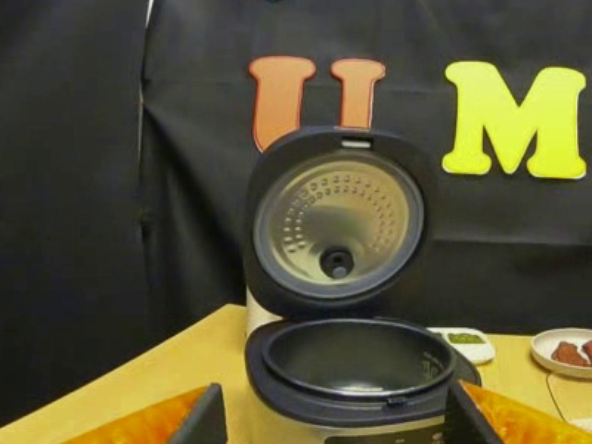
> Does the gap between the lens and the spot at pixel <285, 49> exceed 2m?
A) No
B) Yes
A) No
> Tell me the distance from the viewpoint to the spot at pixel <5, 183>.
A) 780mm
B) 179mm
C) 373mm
A) 780mm
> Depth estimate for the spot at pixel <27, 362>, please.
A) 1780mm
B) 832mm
B) 832mm
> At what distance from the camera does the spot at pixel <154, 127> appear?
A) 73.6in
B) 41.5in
B) 41.5in
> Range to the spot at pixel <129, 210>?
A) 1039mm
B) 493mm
A) 1039mm
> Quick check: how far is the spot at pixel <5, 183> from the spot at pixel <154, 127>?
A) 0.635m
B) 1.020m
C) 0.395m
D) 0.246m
C) 0.395m
